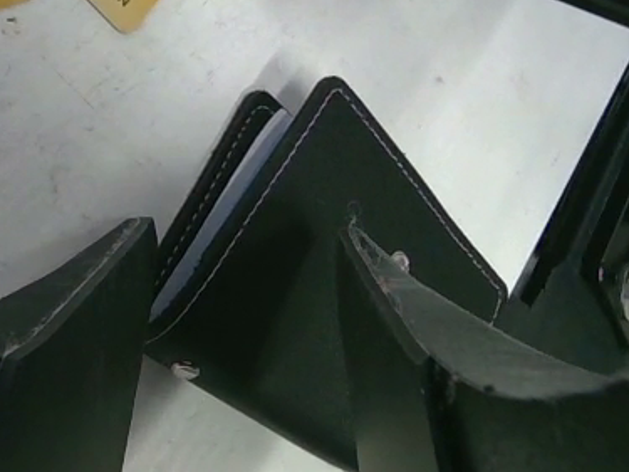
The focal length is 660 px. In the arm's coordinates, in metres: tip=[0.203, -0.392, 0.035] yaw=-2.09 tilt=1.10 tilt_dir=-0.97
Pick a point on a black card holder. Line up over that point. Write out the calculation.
Black card holder: at (255, 319)
Spot straight below the gripper: (240, 239)
Gap right in the image: about 0.006 m
Gap up in the image: about -0.019 m
Image right, in the arm's axes = (cos(yaw), sin(yaw)) = (cos(-2.09), sin(-2.09)) = (-0.496, -0.868)
Image up, in the arm's axes = (-sin(yaw), cos(yaw)) = (0.868, -0.496)
Move = gap right * image right + gap up * image up = 0.006 * (-0.496, -0.868) + (-0.019) * (0.868, -0.496) = (-0.019, 0.004) m
New position = tip + move = (0.203, -0.392) + (-0.019, 0.004) = (0.184, -0.388) m
Distance to move = sqrt((-0.019)^2 + 0.004^2) = 0.019 m
Lined up before the move (within 0.02 m)? 0.019 < 0.02, so yes
